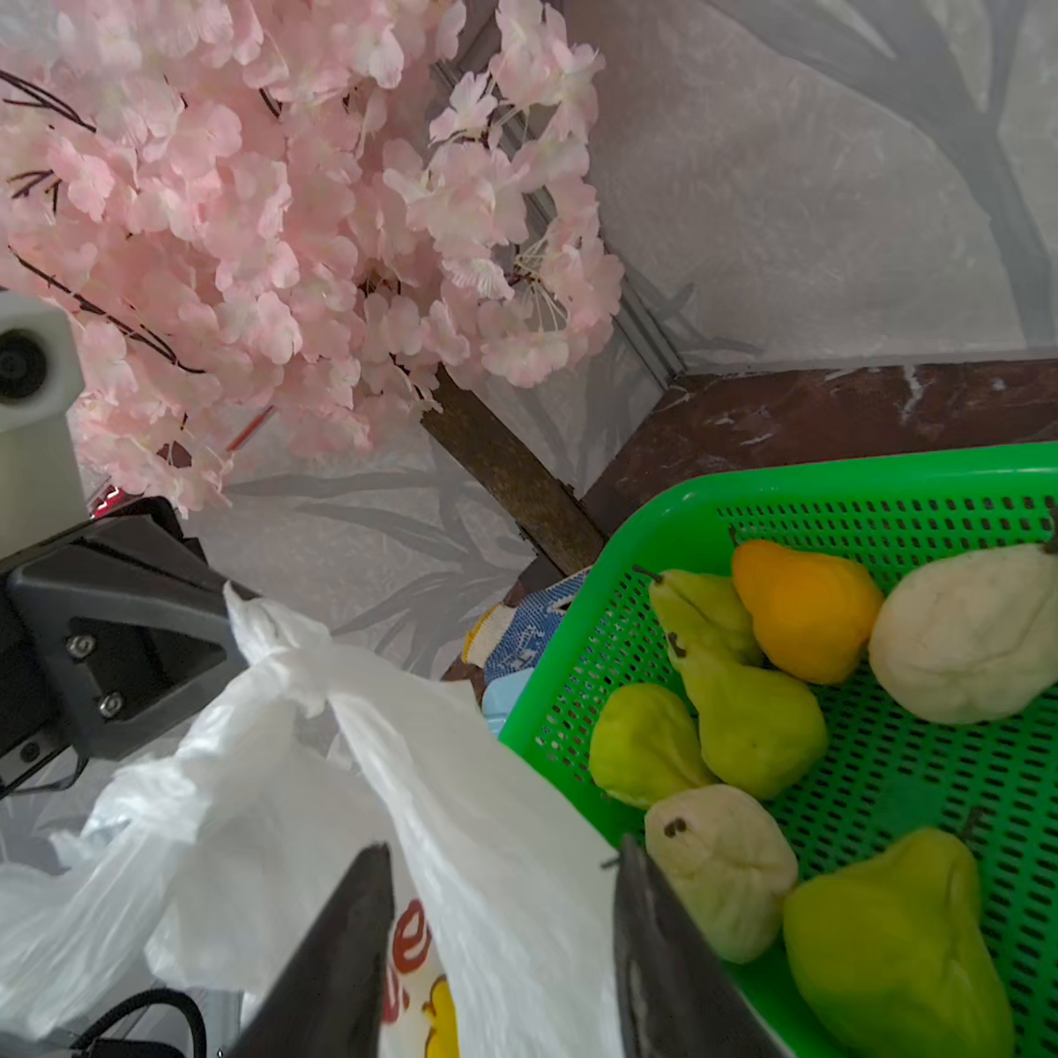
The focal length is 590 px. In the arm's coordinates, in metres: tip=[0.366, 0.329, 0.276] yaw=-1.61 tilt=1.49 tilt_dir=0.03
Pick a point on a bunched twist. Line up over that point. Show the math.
Bunched twist: at (285, 659)
Spot straight below the gripper: below the image
Error right in the image: about -0.046 m
Error up in the image: about 0.055 m
Image right, in the arm's axes = (cos(yaw), sin(yaw)) = (cos(-1.61), sin(-1.61)) = (-0.039, -0.999)
Image up, in the arm's axes = (-sin(yaw), cos(yaw)) = (0.999, -0.039)
Move = error right * image right + error up * image up = -0.046 * (-0.039, -0.999) + 0.055 * (0.999, -0.039) = (0.057, 0.044) m
New position = tip + move = (0.366, 0.329) + (0.057, 0.044) = (0.423, 0.373) m
Distance to move = sqrt(0.057^2 + 0.044^2) = 0.072 m
Lined up before moving (within 0.02 m)? 0.072 >= 0.02, so no
